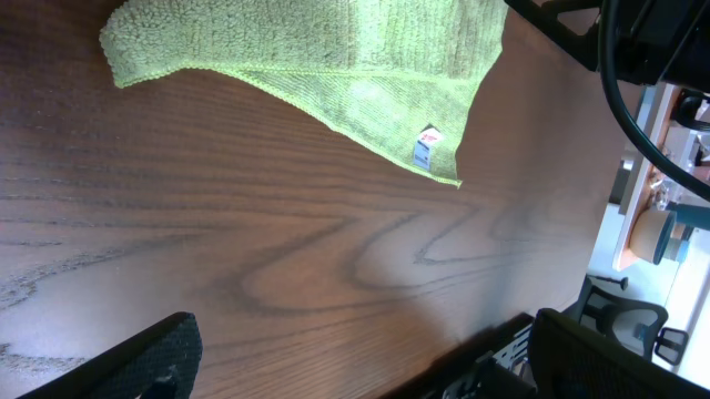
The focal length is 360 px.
Say how far the point at x=439, y=104 is from the point at x=325, y=75. (in inches) A rough figure will do.
The distance is about 5 inches.

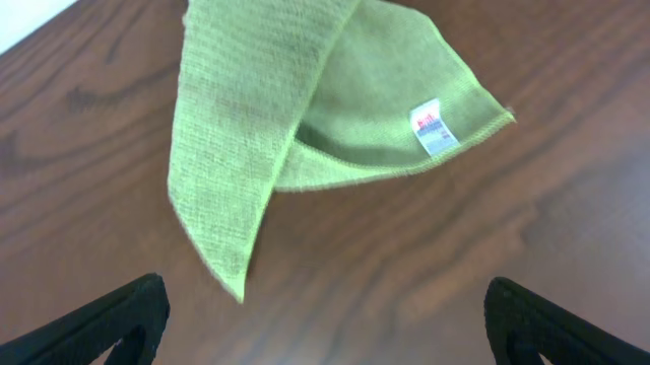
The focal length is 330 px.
Say how far the point at x=306, y=155 is from the point at x=402, y=305. (in inches) A rough figure will do.
The distance is about 5 inches.

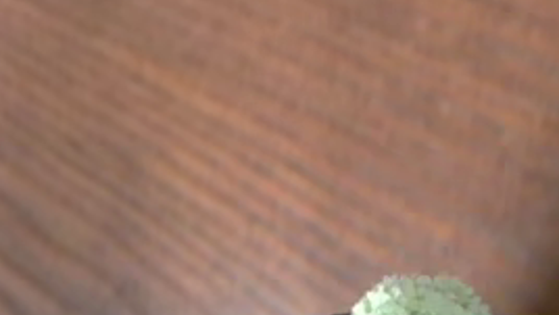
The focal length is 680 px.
Say how far the point at x=493, y=63 is from the point at x=63, y=53. (in inches) A rough figure will do.
The distance is about 5 inches.

